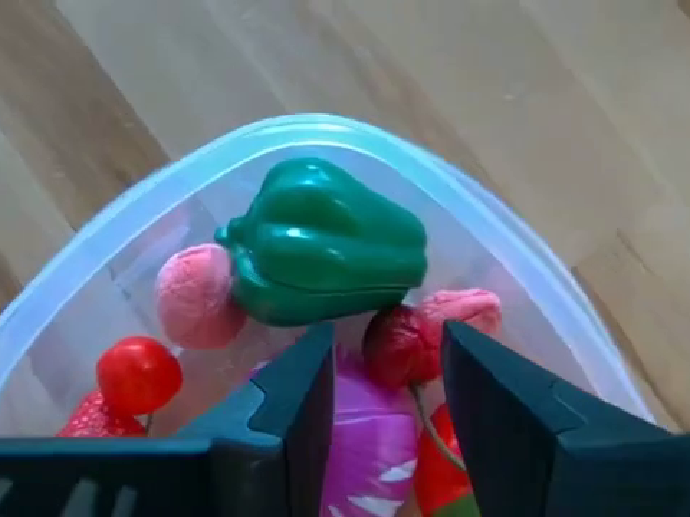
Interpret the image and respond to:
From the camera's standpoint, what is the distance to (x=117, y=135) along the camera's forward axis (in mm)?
173

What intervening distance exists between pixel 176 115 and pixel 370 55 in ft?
0.248

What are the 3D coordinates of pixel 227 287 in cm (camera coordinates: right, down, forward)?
(-3.4, 0.9, 13.6)

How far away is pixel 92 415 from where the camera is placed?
14.2cm

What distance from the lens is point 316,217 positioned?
118 millimetres

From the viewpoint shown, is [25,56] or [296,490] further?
[25,56]

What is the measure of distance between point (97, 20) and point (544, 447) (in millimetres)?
199

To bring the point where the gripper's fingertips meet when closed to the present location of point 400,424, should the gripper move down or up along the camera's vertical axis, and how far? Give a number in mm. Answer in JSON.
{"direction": "down", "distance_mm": 24}

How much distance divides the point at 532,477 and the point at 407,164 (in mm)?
119

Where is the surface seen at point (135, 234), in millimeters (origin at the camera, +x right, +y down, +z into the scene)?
(-76, -9, 169)

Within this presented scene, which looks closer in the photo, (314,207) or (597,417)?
(597,417)

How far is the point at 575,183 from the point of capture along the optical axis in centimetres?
16.7

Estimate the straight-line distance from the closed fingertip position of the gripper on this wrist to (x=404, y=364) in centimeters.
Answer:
1.8

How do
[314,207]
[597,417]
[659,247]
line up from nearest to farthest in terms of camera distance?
[597,417]
[314,207]
[659,247]

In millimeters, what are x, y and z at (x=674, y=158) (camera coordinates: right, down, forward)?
(120, -36, 168)

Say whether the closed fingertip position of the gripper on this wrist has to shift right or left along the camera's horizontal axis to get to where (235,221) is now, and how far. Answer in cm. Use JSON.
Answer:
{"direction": "left", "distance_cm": 4.1}

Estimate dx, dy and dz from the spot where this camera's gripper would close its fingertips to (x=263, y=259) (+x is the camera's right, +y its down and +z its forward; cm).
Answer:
(-3.1, -1.9, 0.9)

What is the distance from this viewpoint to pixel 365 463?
0.115m

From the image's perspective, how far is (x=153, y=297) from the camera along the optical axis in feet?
0.557

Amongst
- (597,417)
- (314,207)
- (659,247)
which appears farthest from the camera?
(659,247)

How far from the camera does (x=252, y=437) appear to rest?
2.26 inches

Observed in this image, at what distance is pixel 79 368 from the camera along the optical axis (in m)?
0.172

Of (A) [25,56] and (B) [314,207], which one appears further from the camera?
(A) [25,56]

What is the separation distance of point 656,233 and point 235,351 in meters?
0.155

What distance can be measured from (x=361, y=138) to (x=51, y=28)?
0.125 metres

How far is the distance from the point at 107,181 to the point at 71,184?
0.046 feet

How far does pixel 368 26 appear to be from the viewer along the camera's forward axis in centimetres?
17.2
